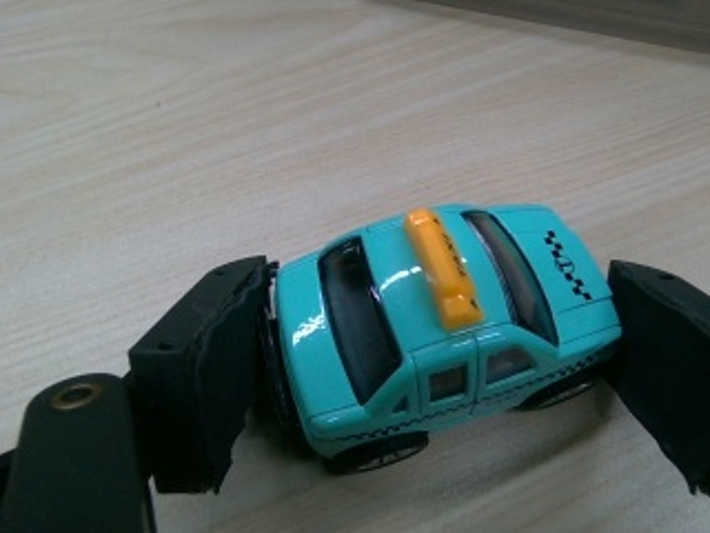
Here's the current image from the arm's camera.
Given point x=163, y=243 and the turquoise toy taxi near x=447, y=323, the farther one from the lens is point x=163, y=243.
The photo places point x=620, y=478 at a depth of 3.6 inches.
Measured point to point, point x=620, y=478 and the turquoise toy taxi near x=447, y=323 are 2.1 inches apart.
In this image, the depth of point x=444, y=485 is roughly 3.6 inches.
The distance between the lens and point x=185, y=343 is 2.6 inches.
The camera sees point x=21, y=47 at a depth of 6.5 inches.
The depth gap between point x=342, y=385 and the farther point x=342, y=154 is 2.4 inches.
Going straight from point x=342, y=154 to point x=342, y=385 covers 3.1 inches.
